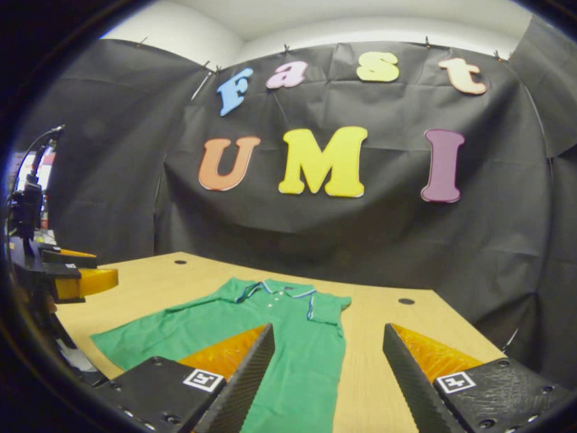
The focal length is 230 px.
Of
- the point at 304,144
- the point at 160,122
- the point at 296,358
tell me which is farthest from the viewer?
the point at 160,122

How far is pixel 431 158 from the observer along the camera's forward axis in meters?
0.630

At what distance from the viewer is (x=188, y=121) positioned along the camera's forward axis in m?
1.118

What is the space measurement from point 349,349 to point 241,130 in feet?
3.496

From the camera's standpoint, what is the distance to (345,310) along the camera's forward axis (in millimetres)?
516

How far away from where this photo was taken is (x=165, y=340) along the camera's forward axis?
31.2cm

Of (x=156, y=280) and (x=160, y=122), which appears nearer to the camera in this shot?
(x=156, y=280)

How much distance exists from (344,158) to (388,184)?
19.8cm

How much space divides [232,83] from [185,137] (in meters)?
0.465

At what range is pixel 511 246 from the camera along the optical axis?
0.469 metres

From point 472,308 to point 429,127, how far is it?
792mm

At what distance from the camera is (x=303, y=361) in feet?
1.004

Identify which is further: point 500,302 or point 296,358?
point 500,302

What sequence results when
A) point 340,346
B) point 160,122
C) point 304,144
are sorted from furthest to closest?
point 160,122, point 304,144, point 340,346

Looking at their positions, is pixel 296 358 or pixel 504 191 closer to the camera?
pixel 296 358

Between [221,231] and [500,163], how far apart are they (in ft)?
3.933

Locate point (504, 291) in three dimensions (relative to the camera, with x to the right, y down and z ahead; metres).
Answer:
(0.743, 0.294, 0.450)

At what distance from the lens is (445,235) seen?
2.062 ft

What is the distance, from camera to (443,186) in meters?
0.616

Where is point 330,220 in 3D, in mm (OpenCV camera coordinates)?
(153, 15, 791)

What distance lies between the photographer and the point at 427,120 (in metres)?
0.650

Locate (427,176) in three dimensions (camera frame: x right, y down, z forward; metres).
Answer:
(0.466, -0.166, 0.643)

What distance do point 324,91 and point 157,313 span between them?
1.080 metres
